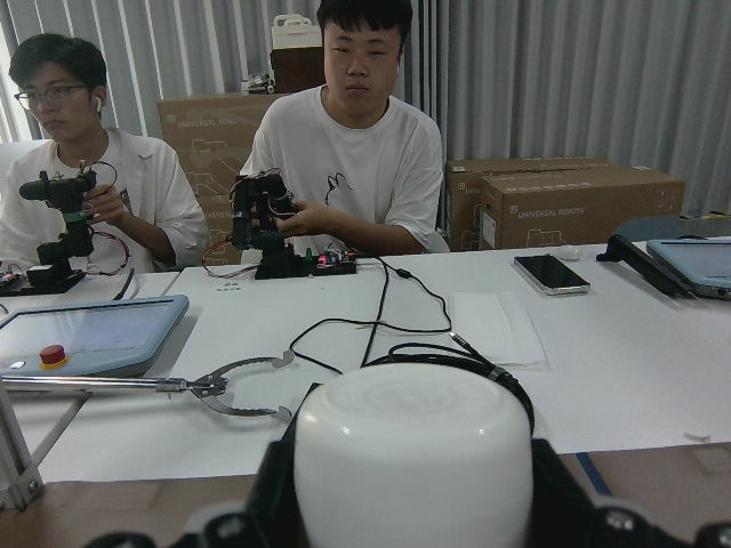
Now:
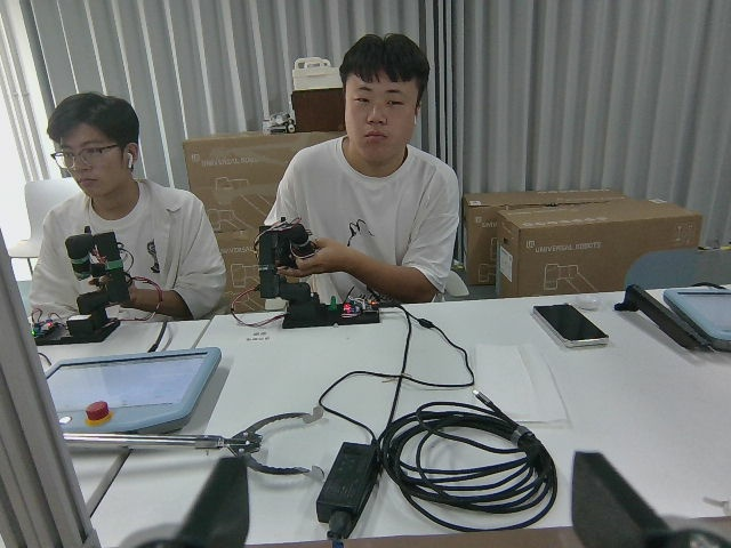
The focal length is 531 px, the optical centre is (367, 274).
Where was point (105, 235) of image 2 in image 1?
[68, 181]
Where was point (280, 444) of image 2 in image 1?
[247, 388]
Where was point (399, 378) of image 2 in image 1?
[374, 324]
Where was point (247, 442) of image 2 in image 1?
[211, 385]
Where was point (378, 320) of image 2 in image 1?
[355, 271]
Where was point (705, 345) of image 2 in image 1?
[687, 291]
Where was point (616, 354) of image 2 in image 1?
[597, 301]
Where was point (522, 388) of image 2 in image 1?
[500, 333]
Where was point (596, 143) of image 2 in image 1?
[582, 110]
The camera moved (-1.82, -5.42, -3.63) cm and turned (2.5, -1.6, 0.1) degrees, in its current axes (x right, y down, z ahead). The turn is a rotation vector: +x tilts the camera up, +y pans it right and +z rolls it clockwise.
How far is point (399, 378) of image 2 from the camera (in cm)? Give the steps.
In image 1: (374, 324)
Lens distortion: small
Corrected for the turn = (374, 324) rotated by (-2.5, 1.6, -0.1) degrees = (389, 348)
Disparity in y = 348 - 378 = -30 px
Pixels from centre = 348 - 274 = 74 px
Depth = (focal length × move down - pixels from centre × move ahead) / disparity = (531 × (-5.42) - 74 × (-3.63)) / (-30) = (-2878.02 - (-268.62)) / (-30) = -2609.4 / (-30) = 87.0 cm
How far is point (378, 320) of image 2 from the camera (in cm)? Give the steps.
In image 1: (355, 271)
Lens distortion: small
Corrected for the turn = (355, 271) rotated by (-2.5, 1.6, -0.1) degrees = (370, 294)
Disparity in y = 294 - 320 = -26 px
Pixels from centre = 294 - 274 = 20 px
Depth = (focal length × move down - pixels from centre × move ahead) / disparity = (531 × (-5.42) - 20 × (-3.63)) / (-26) = (-2878.02 - (-72.6)) / (-26) = -2805.42 / (-26) = 107.9 cm
